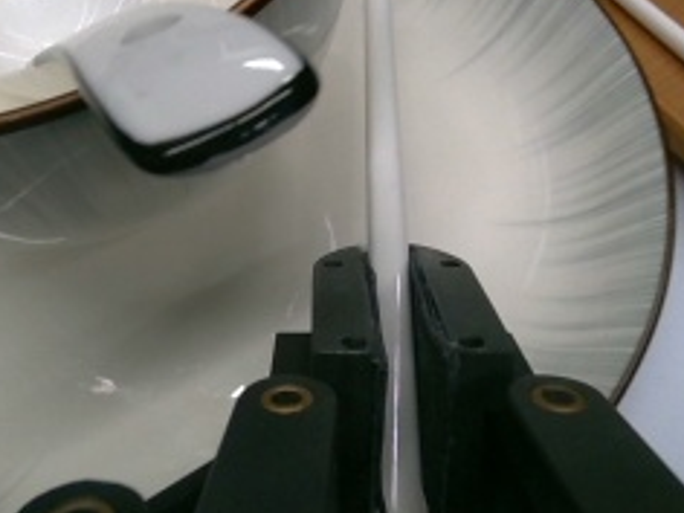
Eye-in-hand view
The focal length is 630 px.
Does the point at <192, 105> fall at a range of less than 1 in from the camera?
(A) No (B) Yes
A
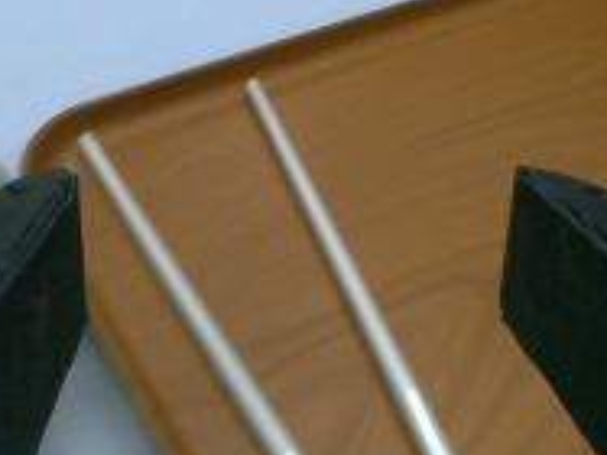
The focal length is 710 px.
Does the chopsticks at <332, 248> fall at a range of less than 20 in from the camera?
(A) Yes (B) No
A
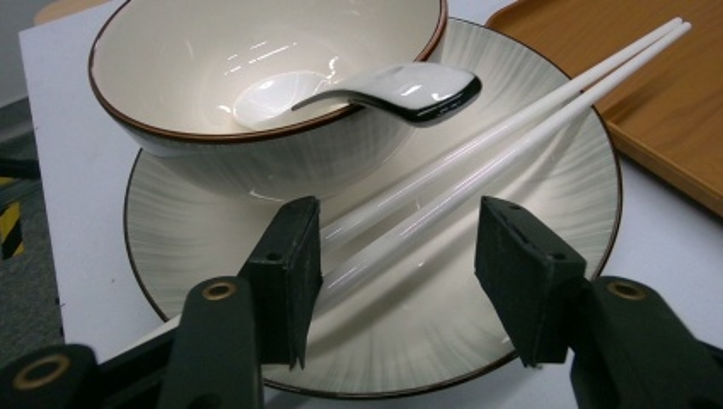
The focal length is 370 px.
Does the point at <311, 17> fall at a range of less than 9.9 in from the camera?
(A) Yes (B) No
A
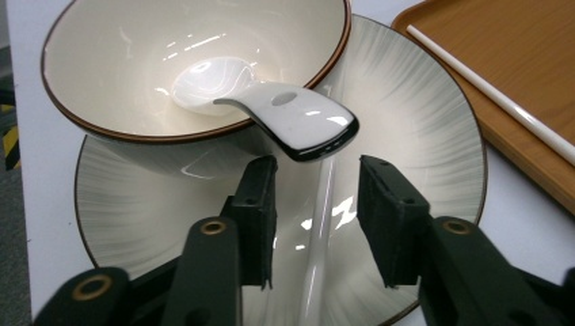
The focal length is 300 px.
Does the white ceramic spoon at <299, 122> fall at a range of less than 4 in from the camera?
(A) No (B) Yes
B
